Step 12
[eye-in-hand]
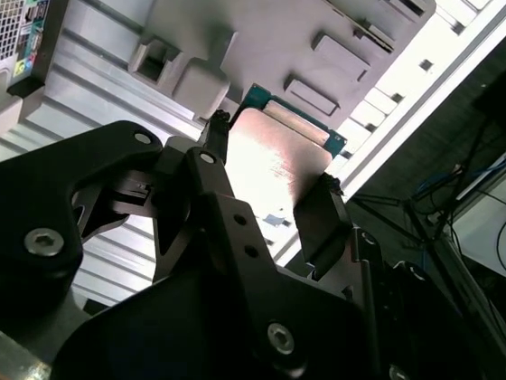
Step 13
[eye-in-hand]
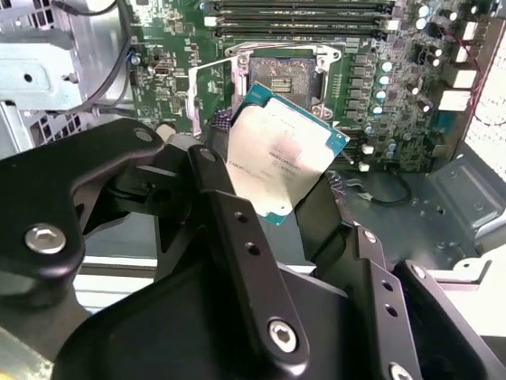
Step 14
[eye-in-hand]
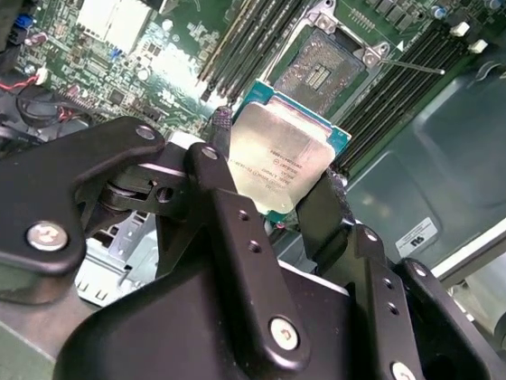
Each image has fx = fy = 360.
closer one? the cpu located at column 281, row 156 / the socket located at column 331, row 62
The cpu.

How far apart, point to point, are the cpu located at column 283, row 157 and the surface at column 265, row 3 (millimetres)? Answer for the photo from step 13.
204mm.

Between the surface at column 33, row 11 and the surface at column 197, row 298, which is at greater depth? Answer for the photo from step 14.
The surface at column 33, row 11.

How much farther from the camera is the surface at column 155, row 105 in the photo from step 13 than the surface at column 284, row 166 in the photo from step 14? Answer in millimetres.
203mm.

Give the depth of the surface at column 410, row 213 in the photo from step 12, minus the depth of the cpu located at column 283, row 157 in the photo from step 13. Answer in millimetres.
1153mm.

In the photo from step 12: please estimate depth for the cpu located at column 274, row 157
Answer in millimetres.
144mm.

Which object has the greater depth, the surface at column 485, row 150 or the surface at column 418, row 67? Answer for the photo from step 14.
The surface at column 418, row 67.

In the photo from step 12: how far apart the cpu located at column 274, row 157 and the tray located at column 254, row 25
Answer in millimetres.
231mm.

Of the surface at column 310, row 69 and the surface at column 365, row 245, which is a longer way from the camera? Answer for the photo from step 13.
The surface at column 310, row 69.

